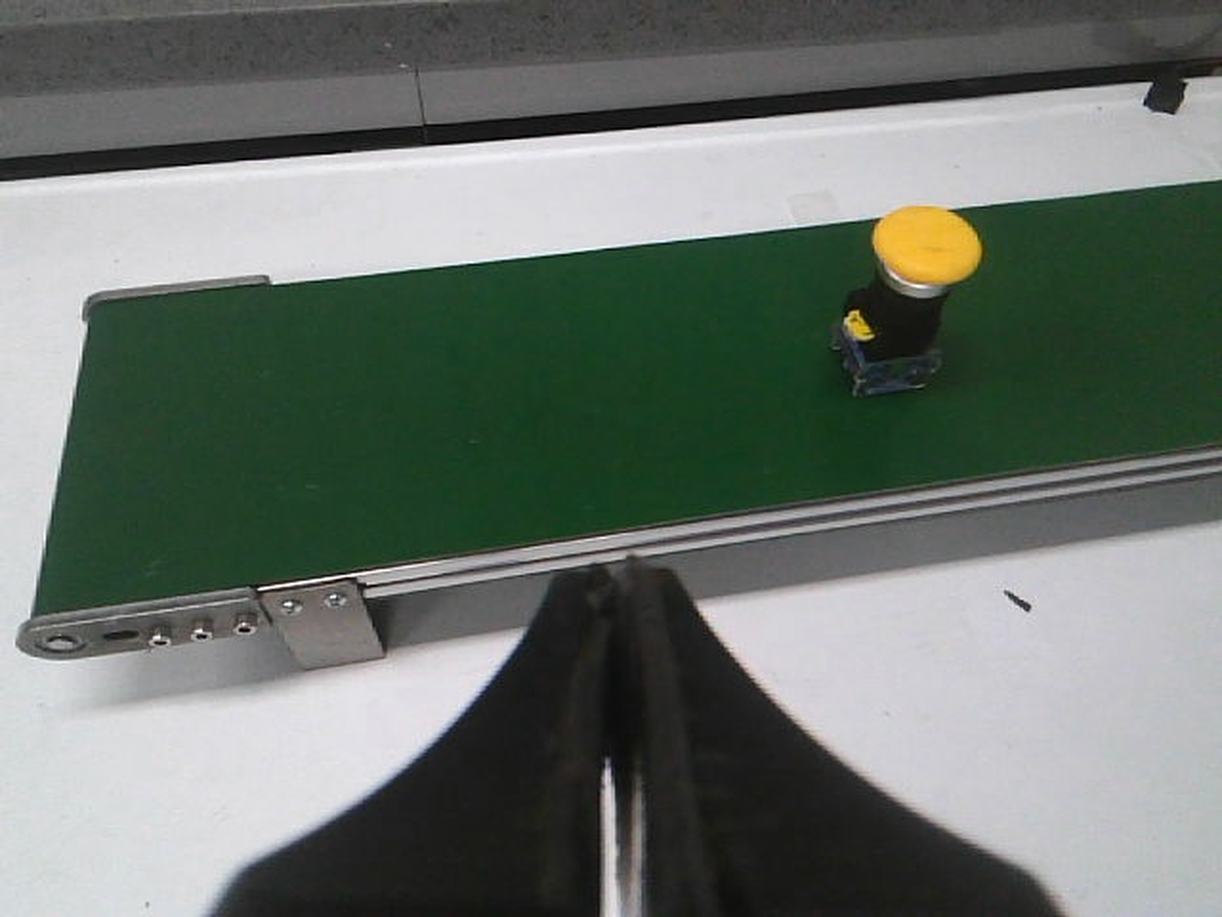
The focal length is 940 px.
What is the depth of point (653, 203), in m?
0.569
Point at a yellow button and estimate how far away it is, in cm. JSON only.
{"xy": [927, 243], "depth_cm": 34.9}
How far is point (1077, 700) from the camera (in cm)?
39.5
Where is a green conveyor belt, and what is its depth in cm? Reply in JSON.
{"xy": [294, 430], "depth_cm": 37.5}
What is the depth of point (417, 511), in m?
0.354
